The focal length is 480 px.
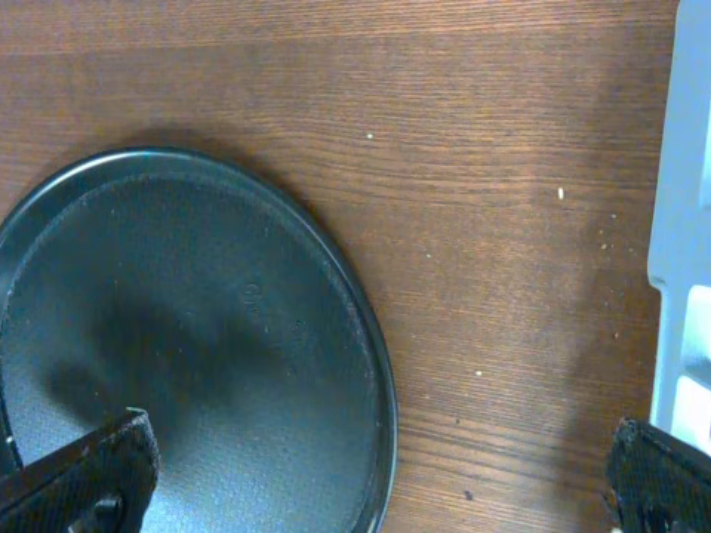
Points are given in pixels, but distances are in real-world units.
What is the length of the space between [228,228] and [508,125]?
0.196m

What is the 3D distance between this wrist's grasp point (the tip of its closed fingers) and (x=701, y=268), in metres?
0.175

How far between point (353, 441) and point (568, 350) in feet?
0.485

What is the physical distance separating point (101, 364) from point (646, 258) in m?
0.387

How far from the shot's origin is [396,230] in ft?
1.005

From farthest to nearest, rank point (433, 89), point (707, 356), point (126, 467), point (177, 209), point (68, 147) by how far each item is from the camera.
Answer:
1. point (68, 147)
2. point (177, 209)
3. point (433, 89)
4. point (707, 356)
5. point (126, 467)

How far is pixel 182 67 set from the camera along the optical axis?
35.3 centimetres

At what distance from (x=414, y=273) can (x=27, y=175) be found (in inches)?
12.97

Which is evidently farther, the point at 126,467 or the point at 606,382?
the point at 606,382

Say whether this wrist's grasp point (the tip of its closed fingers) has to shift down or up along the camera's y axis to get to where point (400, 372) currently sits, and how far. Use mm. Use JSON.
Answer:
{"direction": "down", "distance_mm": 34}

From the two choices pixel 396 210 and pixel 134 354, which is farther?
pixel 134 354

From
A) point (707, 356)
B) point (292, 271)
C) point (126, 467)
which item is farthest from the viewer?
point (292, 271)

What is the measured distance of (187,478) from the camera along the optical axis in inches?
14.12

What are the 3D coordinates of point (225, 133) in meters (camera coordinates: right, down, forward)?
(-0.091, -0.094, 0.344)

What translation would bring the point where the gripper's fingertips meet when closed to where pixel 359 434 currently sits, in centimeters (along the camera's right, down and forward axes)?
(-0.2, 7.5, 21.9)

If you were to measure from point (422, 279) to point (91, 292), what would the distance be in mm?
258

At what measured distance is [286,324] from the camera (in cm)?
32.8

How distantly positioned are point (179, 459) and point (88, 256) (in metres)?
0.169

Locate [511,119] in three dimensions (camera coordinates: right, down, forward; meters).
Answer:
(0.093, -0.088, 0.281)

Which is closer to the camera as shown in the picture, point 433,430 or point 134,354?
point 433,430

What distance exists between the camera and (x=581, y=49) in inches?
10.52

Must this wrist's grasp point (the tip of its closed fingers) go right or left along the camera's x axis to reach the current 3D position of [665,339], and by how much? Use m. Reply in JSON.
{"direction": "right", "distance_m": 0.143}

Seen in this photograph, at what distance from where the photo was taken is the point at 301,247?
32.0 centimetres

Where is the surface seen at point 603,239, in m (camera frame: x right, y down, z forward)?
(0.142, -0.016, 0.267)

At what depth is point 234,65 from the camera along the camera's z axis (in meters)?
0.340

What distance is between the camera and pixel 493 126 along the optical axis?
11.20 inches

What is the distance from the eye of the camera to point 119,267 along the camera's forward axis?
14.57 inches
